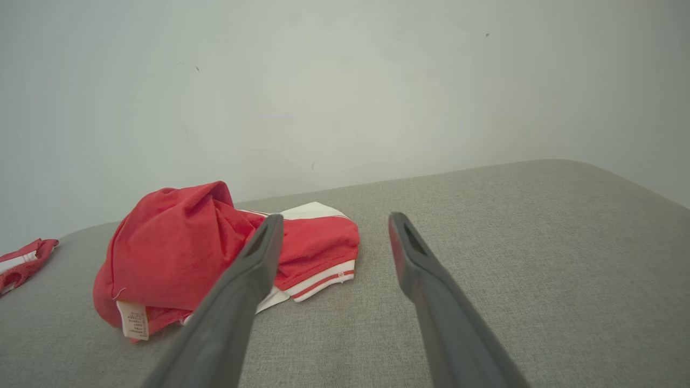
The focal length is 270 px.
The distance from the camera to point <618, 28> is 46 centimeters.
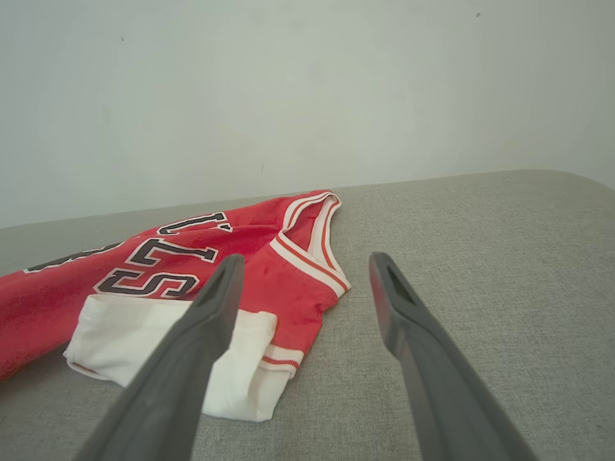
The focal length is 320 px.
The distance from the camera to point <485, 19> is 50 centimeters.
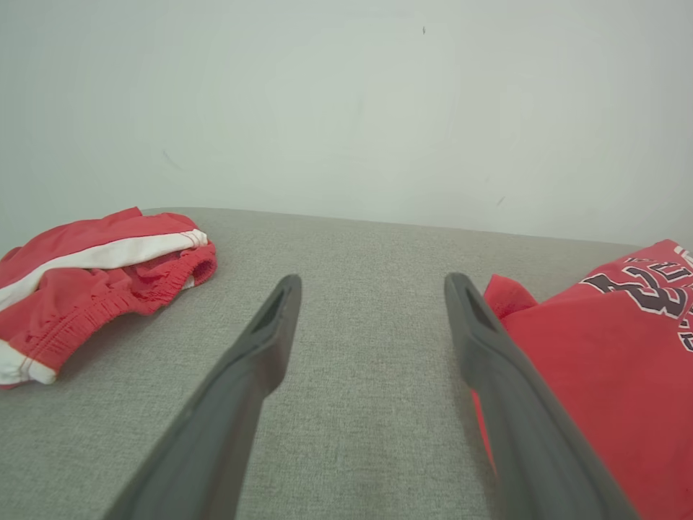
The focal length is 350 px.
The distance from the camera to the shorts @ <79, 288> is 24 centimeters.
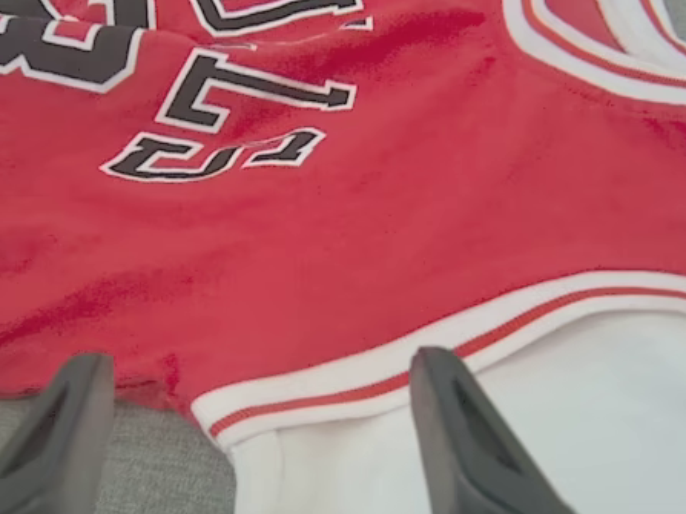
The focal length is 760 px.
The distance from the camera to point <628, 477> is 16 centimeters.
